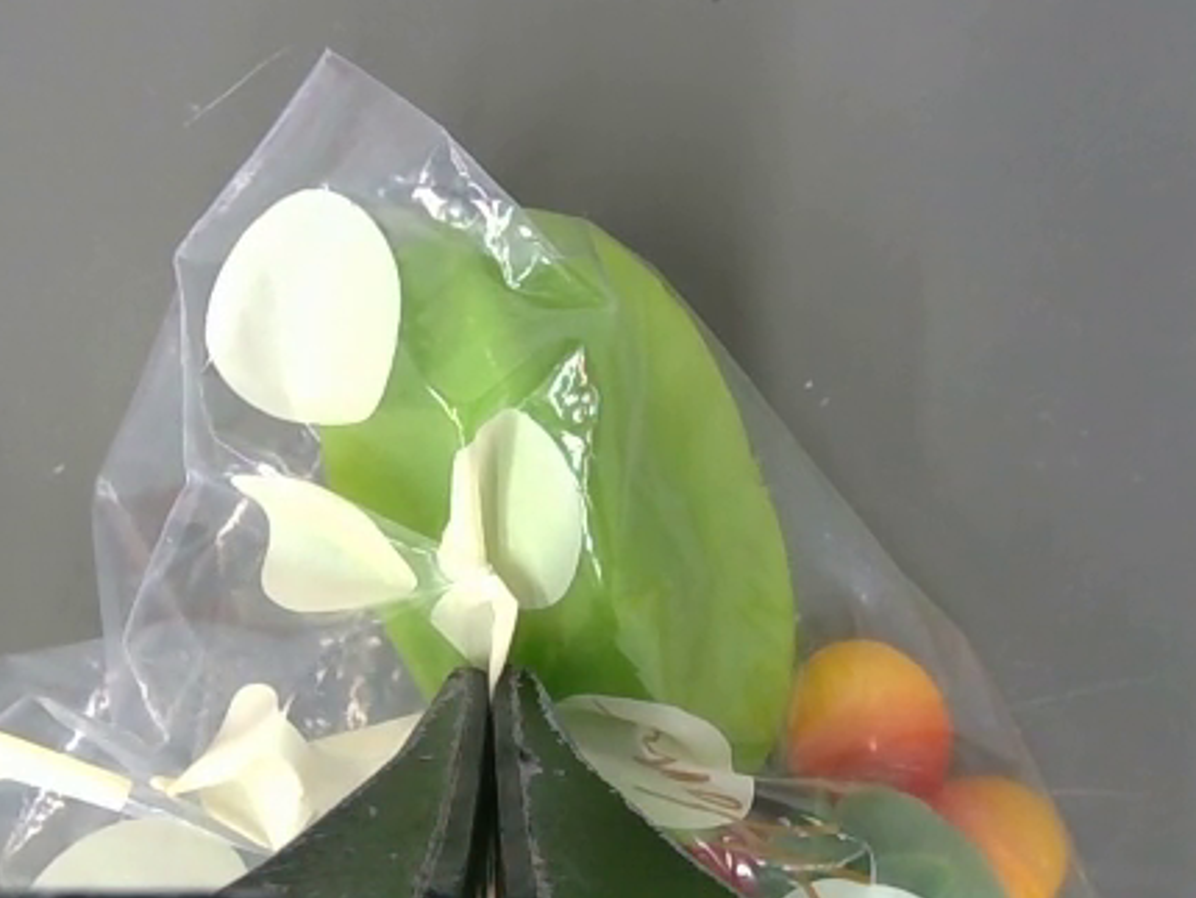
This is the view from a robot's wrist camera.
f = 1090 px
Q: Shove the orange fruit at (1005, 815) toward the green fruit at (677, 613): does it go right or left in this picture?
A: left
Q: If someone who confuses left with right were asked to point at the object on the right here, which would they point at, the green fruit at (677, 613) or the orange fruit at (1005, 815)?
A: the green fruit
